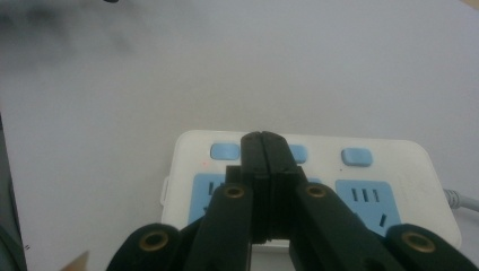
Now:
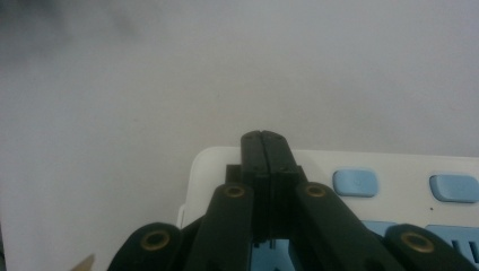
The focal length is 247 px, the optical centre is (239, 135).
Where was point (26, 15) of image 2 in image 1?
[36, 33]
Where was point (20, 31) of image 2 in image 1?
[31, 45]
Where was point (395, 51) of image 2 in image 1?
[333, 69]
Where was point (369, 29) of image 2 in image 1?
[314, 53]
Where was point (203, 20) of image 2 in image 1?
[187, 42]
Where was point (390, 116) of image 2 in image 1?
[327, 115]
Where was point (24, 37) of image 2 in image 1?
[34, 51]
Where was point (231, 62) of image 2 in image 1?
[208, 74]
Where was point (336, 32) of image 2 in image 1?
[289, 54]
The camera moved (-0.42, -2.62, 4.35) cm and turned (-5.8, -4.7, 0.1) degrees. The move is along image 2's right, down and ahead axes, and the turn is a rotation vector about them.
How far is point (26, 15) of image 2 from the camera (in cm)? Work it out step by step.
Match in image 1: (36, 33)
Lens distortion: small
Without the rotation = (36, 33) rotated by (5.8, 4.7, -0.1) degrees = (59, 10)
Shift in x = 59 - 26 = 33 px
Pixels from centre = 59 - 239 = -180 px
Depth = (focal length * move right - pixels from centre * move ahead) / shift = (247 * (-0.42) - (-180) * 4.35) / 33 = (-103.74 - (-783)) / 33 = 679.26 / 33 = 20.6 cm
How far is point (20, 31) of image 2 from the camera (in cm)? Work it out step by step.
Match in image 1: (31, 45)
Lens distortion: small
Without the rotation = (31, 45) rotated by (5.8, 4.7, -0.1) degrees = (56, 23)
Shift in x = 56 - 20 = 36 px
Pixels from centre = 56 - 239 = -183 px
Depth = (focal length * move right - pixels from centre * move ahead) / shift = (247 * (-0.42) - (-183) * 4.35) / 36 = (-103.74 - (-796.05)) / 36 = 692.31 / 36 = 19.2 cm
